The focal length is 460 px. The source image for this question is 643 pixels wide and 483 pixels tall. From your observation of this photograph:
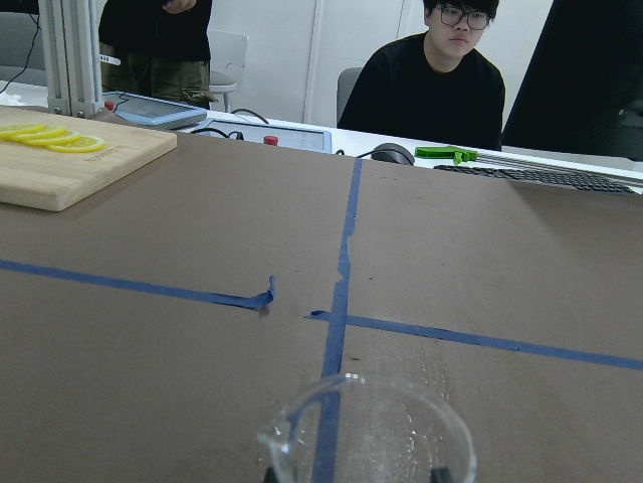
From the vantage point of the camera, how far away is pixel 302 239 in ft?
1.297

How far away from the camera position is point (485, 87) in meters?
1.412

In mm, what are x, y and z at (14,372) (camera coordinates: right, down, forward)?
(-148, 64, 222)

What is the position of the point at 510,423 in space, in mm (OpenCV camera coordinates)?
(95, 92, 234)

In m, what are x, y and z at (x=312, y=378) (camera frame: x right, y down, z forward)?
(-0.005, 0.073, 0.244)

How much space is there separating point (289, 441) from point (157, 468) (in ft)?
0.180

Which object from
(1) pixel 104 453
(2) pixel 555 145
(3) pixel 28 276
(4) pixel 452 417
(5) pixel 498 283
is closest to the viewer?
(1) pixel 104 453

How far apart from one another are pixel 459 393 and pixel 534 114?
549mm

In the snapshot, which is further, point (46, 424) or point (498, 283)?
point (498, 283)

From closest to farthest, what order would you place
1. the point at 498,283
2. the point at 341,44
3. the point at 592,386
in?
the point at 592,386 → the point at 498,283 → the point at 341,44

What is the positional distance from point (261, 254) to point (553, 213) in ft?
1.207

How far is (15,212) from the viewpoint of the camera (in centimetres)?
37.4

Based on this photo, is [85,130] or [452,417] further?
[85,130]

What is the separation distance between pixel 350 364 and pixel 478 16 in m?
1.260

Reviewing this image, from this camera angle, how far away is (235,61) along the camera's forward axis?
2.225 m

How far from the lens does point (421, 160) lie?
110.5cm

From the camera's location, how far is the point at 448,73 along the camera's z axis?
138.0 cm

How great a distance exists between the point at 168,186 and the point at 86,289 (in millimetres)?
197

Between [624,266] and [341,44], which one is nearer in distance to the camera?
[624,266]

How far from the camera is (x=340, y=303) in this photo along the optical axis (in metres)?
0.315

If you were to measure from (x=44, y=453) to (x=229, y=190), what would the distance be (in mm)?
324

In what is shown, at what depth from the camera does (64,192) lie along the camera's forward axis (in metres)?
0.383

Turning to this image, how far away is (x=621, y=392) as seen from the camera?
0.266 meters
